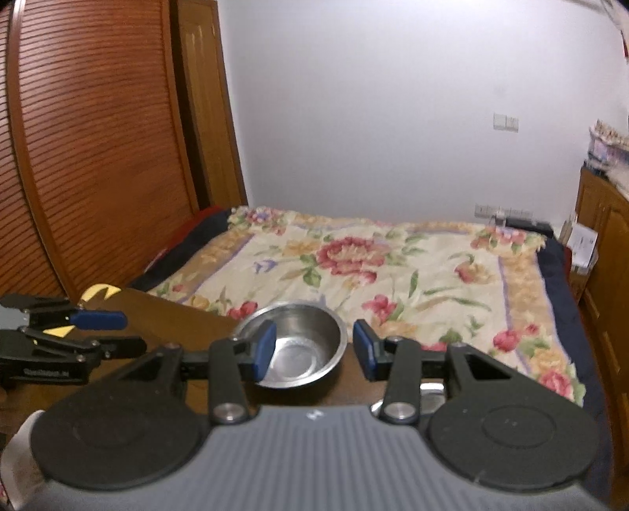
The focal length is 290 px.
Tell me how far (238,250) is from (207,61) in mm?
1566

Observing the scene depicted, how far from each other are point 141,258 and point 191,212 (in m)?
0.331

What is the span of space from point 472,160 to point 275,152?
4.542 feet

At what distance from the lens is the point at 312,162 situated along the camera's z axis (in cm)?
198.3

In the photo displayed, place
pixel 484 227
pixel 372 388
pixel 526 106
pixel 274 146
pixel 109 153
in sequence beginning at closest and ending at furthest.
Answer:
pixel 372 388, pixel 109 153, pixel 484 227, pixel 526 106, pixel 274 146

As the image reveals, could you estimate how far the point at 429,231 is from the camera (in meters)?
1.116

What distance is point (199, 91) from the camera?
165.5 cm

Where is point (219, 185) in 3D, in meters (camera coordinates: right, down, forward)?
(-0.721, -0.537, 2.021)

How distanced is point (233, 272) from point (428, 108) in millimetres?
1452

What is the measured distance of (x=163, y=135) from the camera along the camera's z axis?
0.999 m

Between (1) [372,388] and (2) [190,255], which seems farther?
(2) [190,255]

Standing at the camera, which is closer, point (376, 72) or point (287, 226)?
point (287, 226)

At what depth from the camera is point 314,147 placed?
192.0 cm

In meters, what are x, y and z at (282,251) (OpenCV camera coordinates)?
(-0.131, -0.027, 1.112)

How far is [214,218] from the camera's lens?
1.262m

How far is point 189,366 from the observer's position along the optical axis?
0.284 ft

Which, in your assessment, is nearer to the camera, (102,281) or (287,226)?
(102,281)

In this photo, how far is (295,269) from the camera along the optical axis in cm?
99.6

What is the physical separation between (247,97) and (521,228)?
2097 mm

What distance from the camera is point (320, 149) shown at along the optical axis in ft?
6.273

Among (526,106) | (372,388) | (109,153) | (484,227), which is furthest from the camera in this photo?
(526,106)

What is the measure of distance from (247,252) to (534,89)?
184.2 centimetres

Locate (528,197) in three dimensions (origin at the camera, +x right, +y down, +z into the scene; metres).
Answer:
(1.363, -0.395, 1.483)
